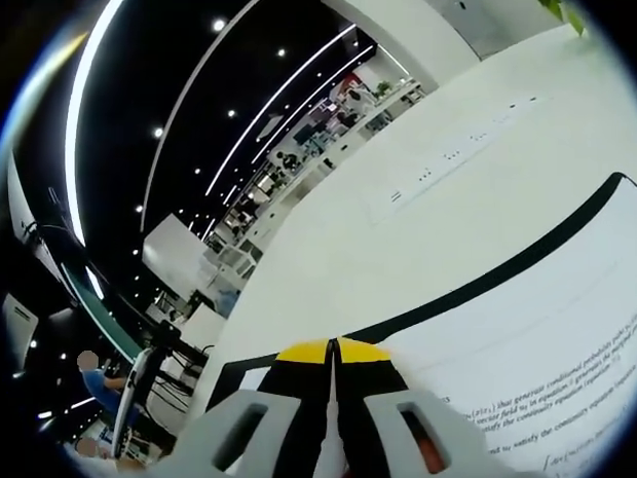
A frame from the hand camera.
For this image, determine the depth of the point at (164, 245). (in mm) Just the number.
3710
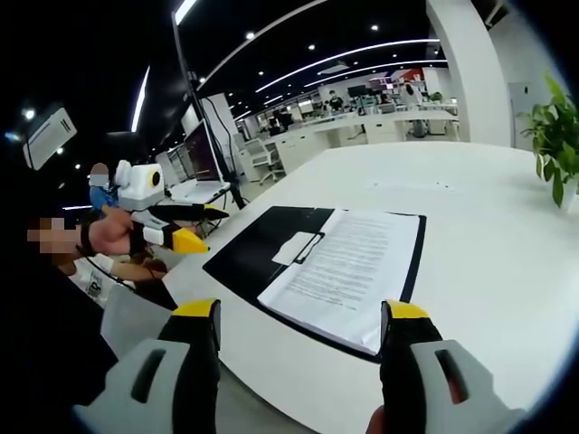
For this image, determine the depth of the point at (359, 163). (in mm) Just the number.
777
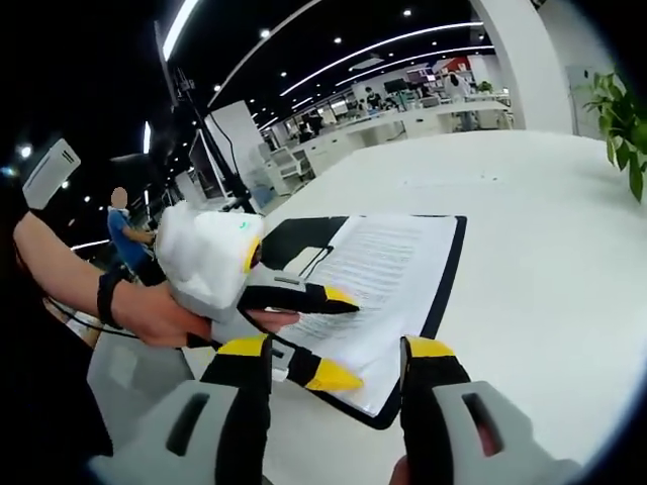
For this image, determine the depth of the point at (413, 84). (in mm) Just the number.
3454
